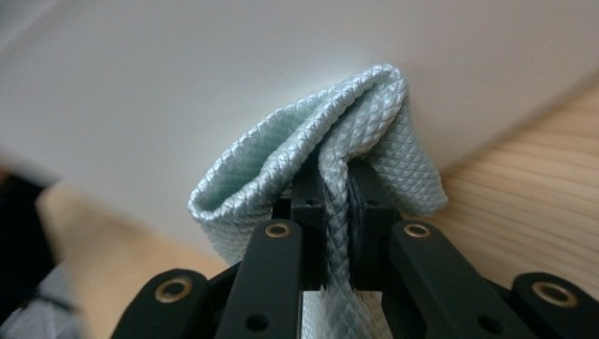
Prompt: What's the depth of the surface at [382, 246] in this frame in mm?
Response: 74 mm

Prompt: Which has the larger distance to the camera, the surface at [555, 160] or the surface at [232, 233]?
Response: the surface at [555, 160]

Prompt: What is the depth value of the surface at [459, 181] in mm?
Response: 151 mm

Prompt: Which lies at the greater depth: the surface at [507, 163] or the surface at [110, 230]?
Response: the surface at [110, 230]

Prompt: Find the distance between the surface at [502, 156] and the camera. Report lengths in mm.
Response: 148 mm

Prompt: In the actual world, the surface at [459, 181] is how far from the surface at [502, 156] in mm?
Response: 23 mm

